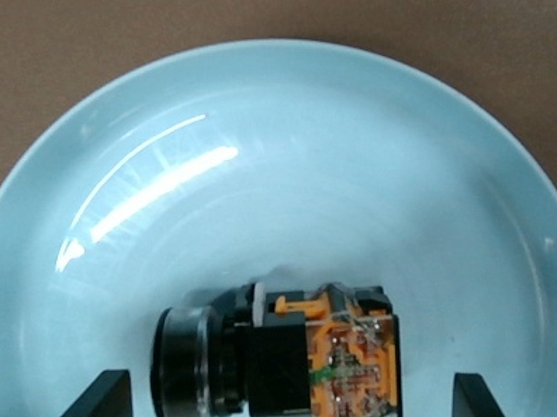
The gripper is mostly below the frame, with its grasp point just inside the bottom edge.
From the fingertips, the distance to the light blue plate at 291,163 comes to 2.8 in.
